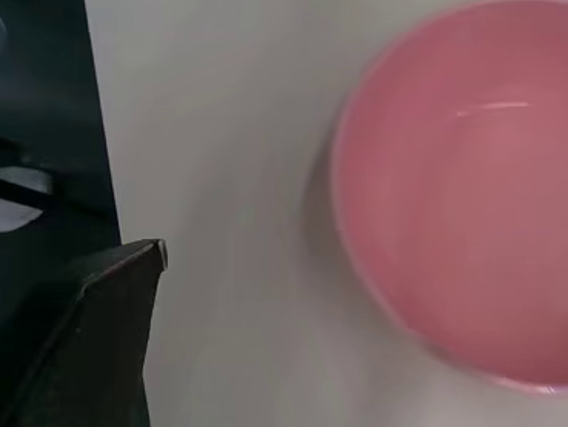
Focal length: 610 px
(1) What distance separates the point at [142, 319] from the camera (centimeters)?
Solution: 9.6 centimeters.
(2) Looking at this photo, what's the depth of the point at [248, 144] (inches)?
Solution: 10.6 inches.
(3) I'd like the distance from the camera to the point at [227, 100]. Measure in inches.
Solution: 11.0 inches.
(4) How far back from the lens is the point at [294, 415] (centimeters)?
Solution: 22.6 centimeters.
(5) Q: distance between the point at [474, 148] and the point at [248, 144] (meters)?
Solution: 0.097 meters.
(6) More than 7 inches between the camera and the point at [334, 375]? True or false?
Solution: True.
